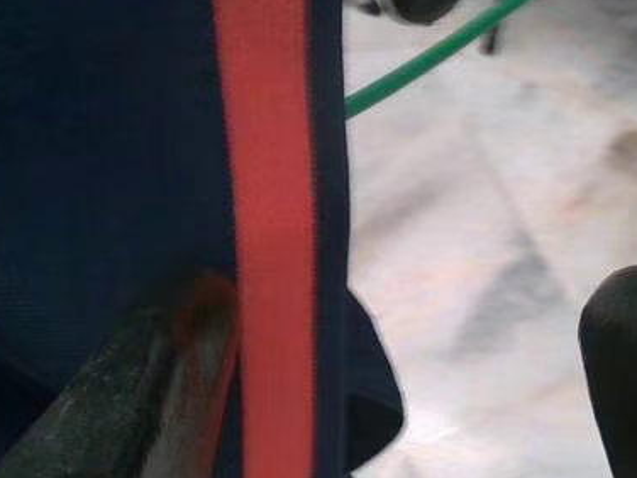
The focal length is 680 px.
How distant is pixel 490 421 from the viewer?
767 mm

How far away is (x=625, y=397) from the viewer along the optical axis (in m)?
0.08

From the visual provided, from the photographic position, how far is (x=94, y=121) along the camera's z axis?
101 mm

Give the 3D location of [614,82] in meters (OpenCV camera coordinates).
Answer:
(0.435, -0.230, 0.985)

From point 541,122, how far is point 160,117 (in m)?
0.94

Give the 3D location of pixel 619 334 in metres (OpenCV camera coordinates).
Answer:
(0.039, 0.013, 0.086)

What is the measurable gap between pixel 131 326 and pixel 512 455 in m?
0.75

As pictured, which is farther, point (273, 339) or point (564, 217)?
point (564, 217)

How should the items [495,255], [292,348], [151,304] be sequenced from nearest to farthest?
[151,304] < [292,348] < [495,255]

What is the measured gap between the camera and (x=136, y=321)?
0.08 metres

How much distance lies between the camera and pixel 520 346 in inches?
31.85

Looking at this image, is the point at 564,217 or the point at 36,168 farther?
the point at 564,217

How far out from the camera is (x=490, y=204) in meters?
0.91

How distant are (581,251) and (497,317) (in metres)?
0.15

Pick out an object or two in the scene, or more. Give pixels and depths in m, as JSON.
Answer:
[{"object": "cloth", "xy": [19, 209], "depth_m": 0.104}]

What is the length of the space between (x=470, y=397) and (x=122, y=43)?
752 mm

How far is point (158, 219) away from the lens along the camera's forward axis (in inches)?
4.20

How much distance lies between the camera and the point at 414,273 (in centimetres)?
87.7
